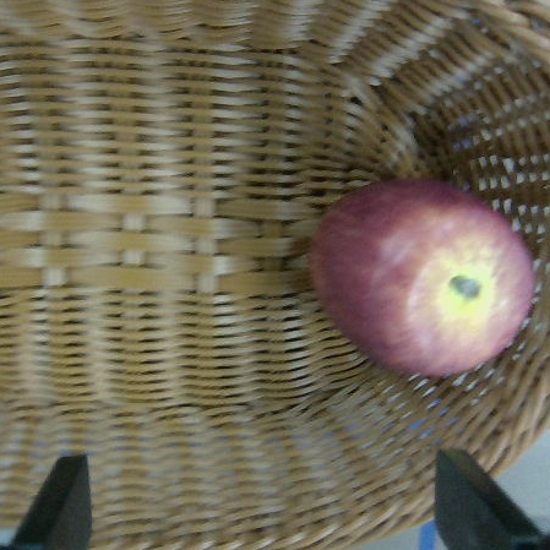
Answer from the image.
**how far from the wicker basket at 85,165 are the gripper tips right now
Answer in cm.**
14.6cm

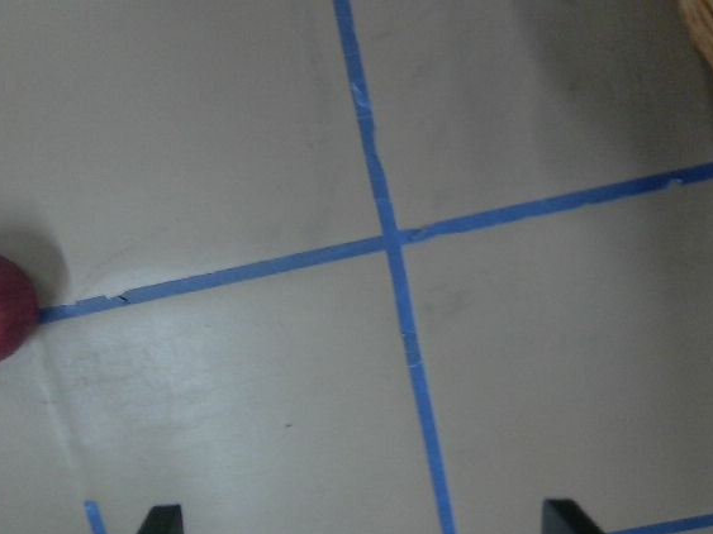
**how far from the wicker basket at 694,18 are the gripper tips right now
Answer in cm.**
29.0cm

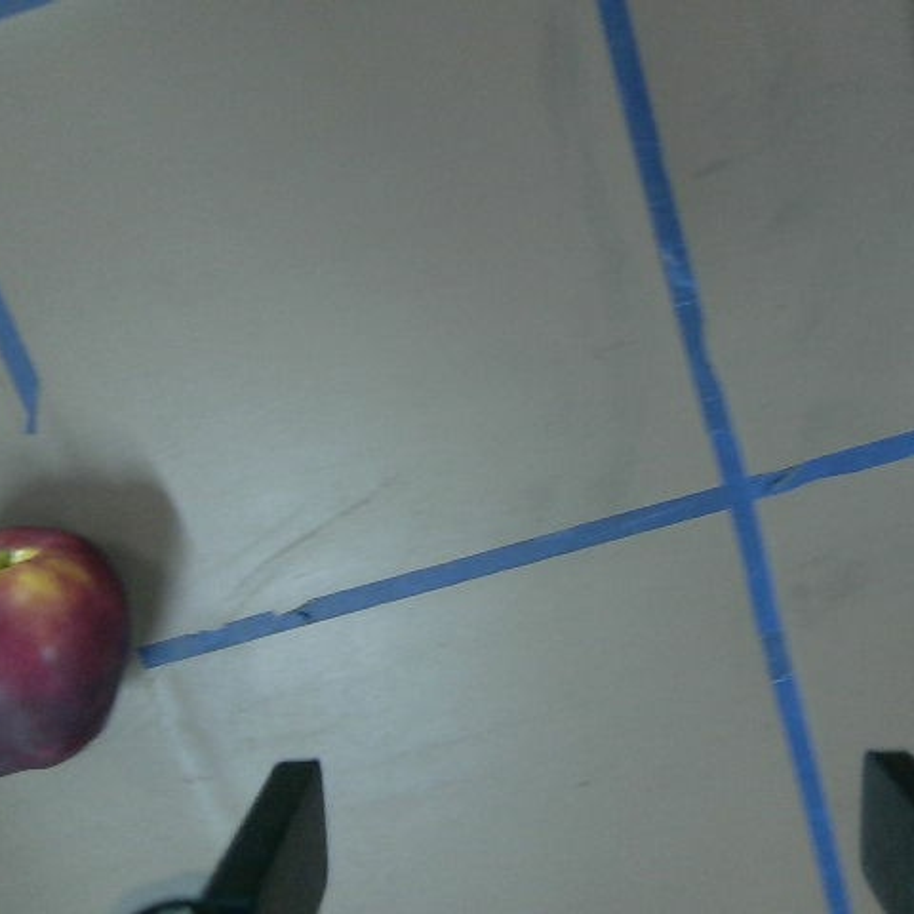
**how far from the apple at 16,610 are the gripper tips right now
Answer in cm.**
23.4cm

